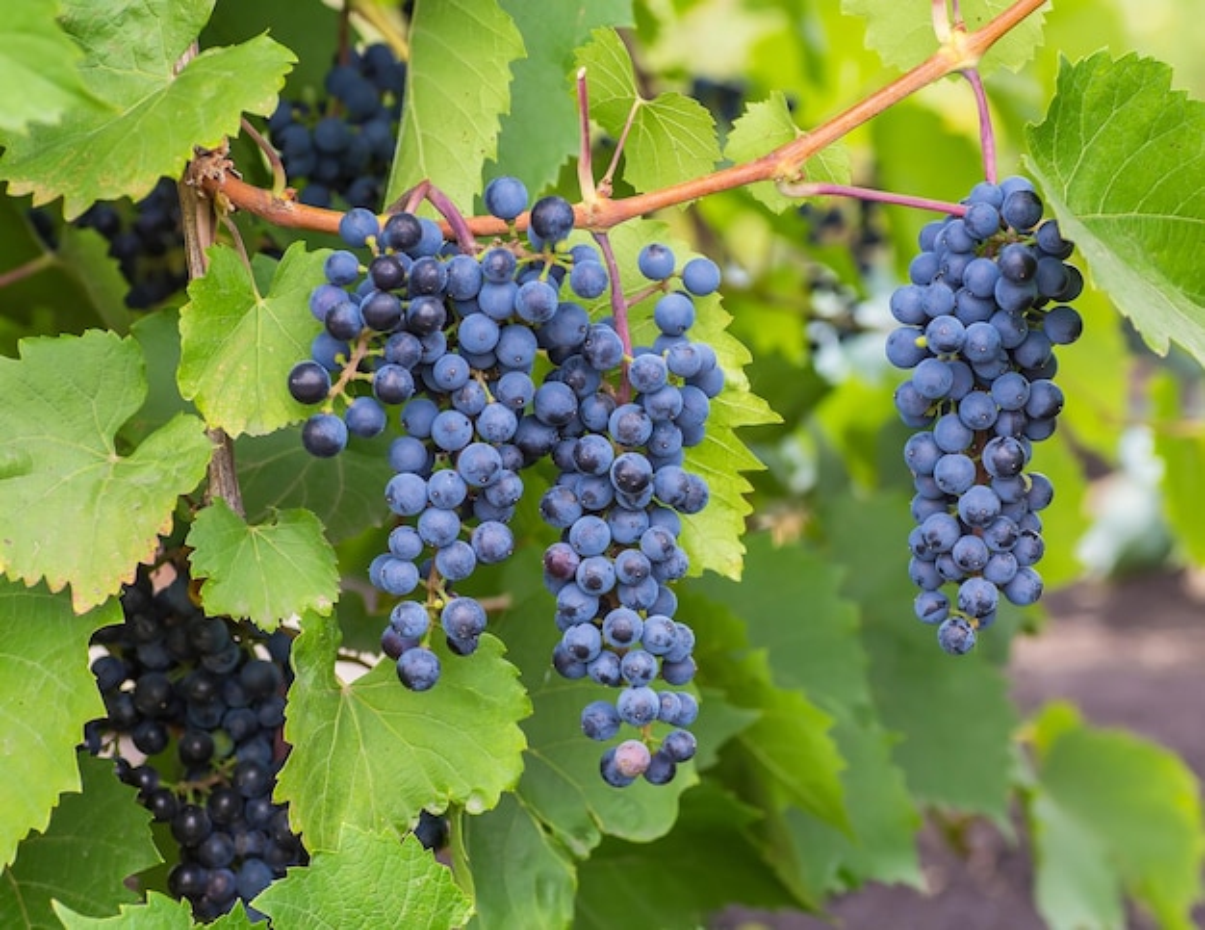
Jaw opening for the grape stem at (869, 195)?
0.4 cm.

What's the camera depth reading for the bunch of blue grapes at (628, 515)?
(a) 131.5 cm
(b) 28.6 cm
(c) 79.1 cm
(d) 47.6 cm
c

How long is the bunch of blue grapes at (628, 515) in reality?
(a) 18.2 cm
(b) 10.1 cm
a

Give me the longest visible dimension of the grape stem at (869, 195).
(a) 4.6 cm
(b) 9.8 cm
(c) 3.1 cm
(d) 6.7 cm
d

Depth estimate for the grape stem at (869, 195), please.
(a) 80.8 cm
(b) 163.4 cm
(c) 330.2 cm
a

